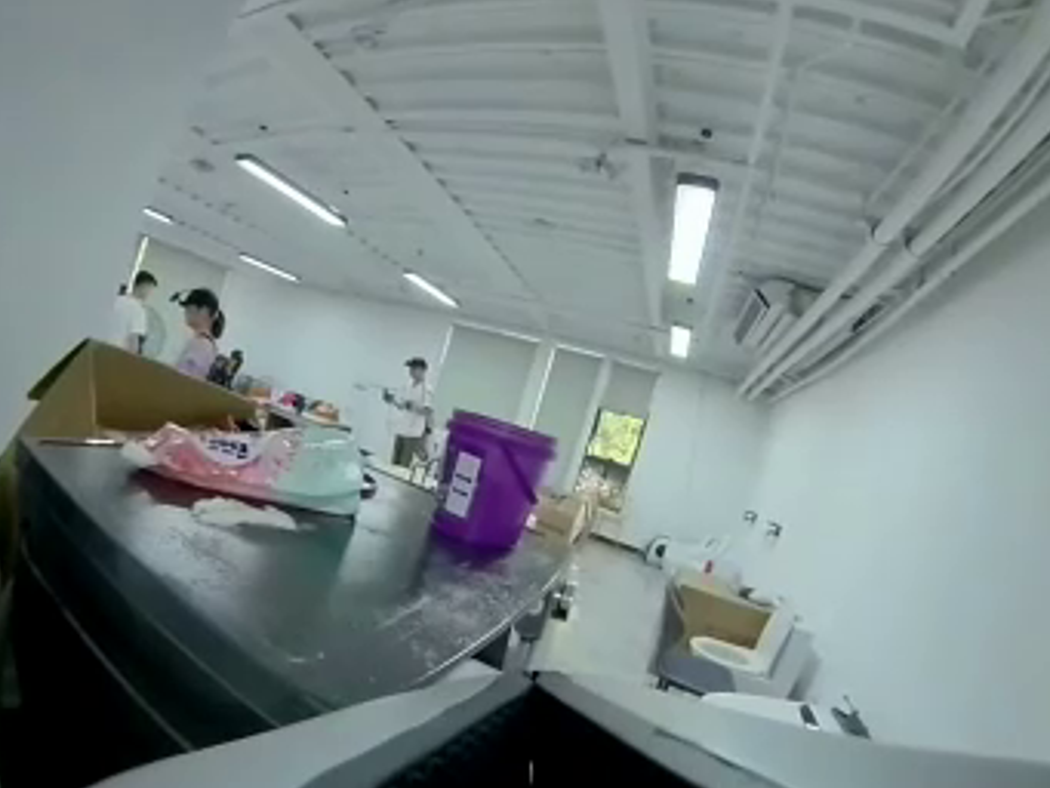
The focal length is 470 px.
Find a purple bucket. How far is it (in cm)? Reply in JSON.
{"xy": [494, 466], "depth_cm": 59.8}
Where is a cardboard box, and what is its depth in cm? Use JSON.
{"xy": [103, 389], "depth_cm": 76.3}
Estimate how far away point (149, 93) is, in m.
0.922
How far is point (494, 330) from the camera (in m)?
4.056
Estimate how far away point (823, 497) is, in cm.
279.6
